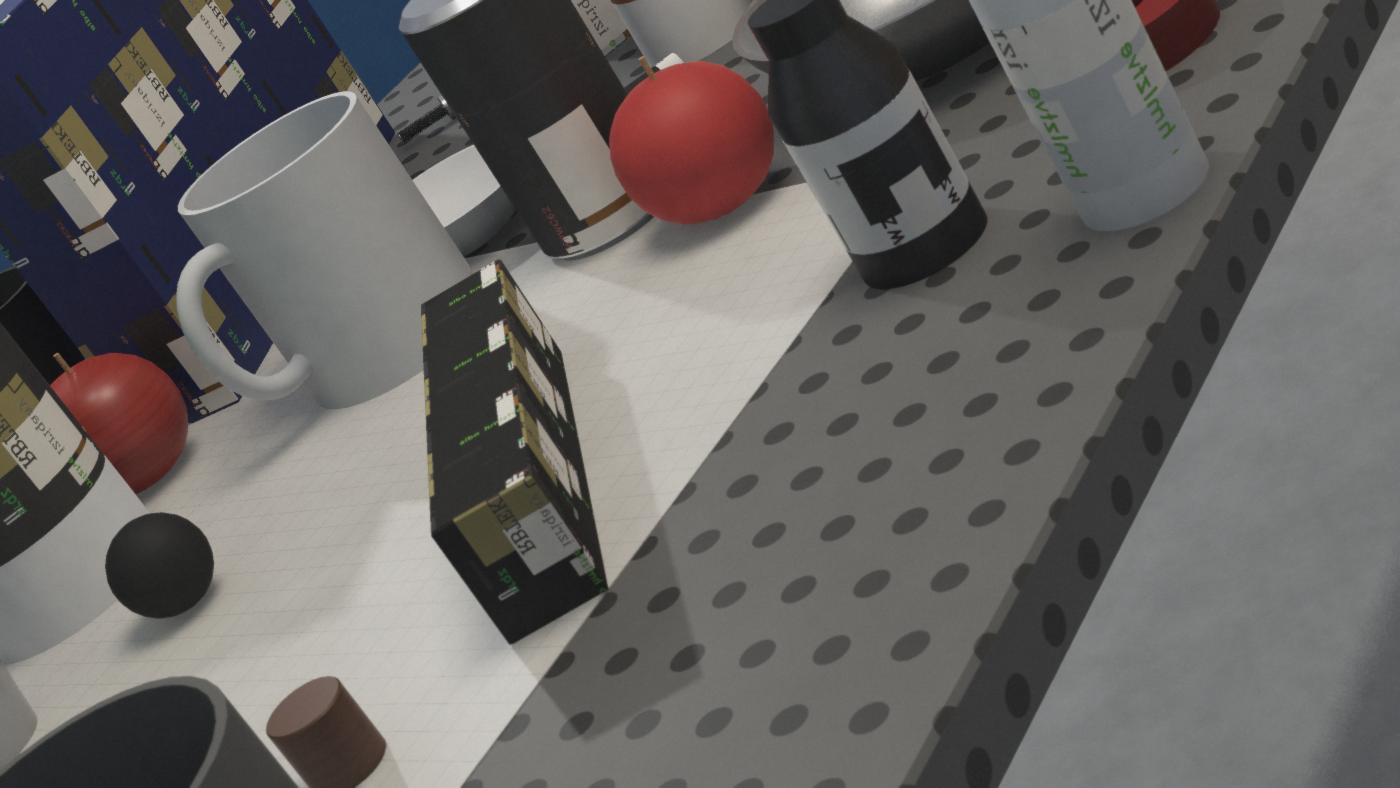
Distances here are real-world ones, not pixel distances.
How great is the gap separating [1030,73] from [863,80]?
0.200 ft

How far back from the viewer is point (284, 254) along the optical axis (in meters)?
0.872

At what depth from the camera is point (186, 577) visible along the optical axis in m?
0.801

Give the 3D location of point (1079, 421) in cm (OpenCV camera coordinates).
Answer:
(10.6, 0.8, 60.3)

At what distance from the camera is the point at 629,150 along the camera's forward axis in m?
0.841

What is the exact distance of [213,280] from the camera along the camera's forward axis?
1.007 m

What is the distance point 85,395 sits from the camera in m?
0.923

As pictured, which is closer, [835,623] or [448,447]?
[835,623]

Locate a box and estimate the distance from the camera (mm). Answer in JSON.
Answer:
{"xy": [506, 456], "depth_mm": 664}

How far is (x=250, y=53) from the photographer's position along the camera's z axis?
111.8cm

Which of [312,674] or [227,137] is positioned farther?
[227,137]

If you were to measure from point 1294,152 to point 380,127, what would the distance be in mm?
641

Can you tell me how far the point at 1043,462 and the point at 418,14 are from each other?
0.383 metres

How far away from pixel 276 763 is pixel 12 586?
1.261 ft

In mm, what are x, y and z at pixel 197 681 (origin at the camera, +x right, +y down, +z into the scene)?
(-119, 68, 512)

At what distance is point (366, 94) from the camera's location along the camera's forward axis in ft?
4.000

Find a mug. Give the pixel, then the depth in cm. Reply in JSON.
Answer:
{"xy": [318, 255], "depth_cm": 87.3}

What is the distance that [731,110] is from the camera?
0.835 meters

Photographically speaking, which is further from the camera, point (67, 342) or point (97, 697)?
point (67, 342)
